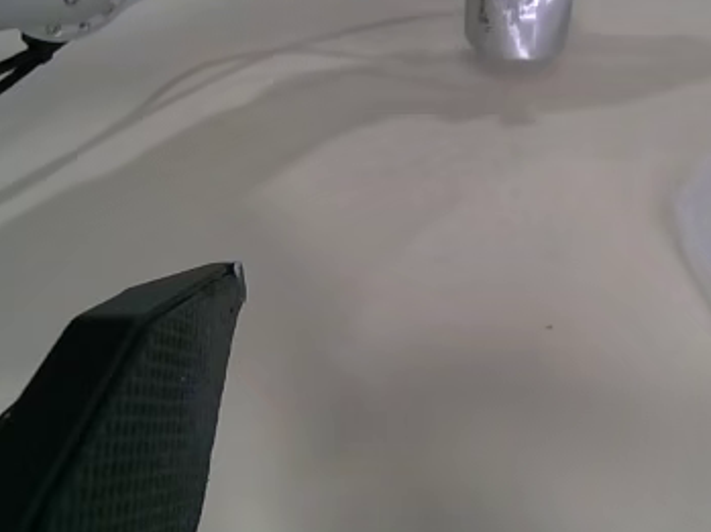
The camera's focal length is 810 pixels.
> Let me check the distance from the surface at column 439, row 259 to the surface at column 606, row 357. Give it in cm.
7.9 cm
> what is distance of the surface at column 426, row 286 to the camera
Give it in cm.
31.1 cm
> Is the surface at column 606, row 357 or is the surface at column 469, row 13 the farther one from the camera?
The surface at column 469, row 13
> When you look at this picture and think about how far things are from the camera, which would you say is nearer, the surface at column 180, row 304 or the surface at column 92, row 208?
The surface at column 180, row 304
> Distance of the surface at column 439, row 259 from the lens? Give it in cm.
32.1 cm
